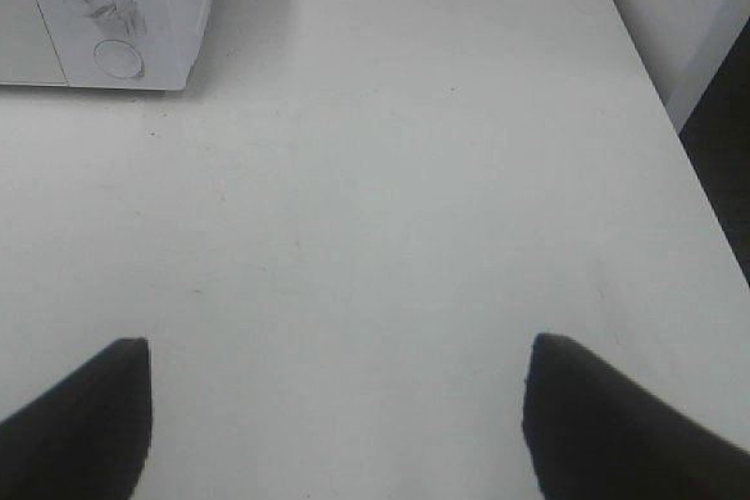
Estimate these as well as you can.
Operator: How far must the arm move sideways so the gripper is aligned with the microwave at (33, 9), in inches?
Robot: Left: 8.3 in.
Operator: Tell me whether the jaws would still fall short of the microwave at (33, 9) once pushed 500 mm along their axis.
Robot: No.
